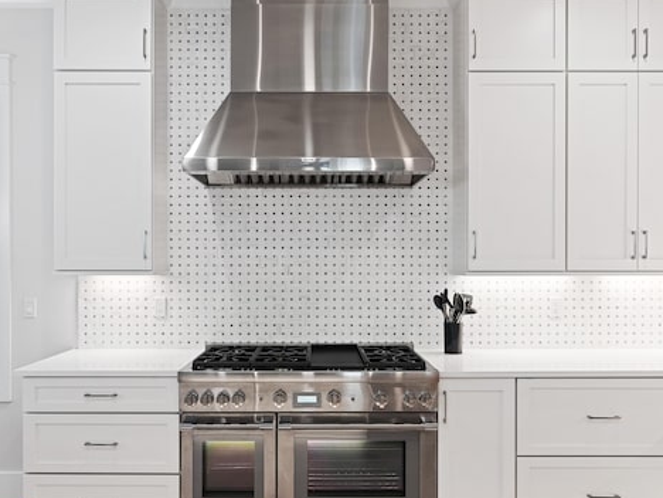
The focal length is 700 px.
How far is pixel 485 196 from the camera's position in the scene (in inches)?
137

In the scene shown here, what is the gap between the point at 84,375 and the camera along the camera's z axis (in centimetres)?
311

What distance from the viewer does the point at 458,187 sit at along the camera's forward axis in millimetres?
3676

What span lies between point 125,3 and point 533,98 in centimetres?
204

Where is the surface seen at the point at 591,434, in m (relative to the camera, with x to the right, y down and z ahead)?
(1.17, 0.84, 3.17)

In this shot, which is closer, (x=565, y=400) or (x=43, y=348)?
(x=565, y=400)

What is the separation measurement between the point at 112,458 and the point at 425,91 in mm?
2432

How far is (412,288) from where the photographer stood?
150 inches

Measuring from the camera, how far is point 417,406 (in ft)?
10.2

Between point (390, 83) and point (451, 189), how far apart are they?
0.66 m

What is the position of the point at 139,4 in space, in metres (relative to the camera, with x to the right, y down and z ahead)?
(-0.94, -1.19, 3.44)

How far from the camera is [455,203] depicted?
3.73 metres

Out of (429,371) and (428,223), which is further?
(428,223)

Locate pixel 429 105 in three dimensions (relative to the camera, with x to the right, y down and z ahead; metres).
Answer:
(0.53, -0.77, 3.82)

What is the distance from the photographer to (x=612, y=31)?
11.5 ft

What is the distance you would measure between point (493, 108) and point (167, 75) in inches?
67.4

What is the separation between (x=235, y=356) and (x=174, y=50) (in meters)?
1.69

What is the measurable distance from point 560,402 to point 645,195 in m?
1.12

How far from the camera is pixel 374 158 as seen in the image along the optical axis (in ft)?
10.3

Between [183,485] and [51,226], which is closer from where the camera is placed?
[183,485]

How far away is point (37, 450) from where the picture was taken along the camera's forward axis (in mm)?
3106
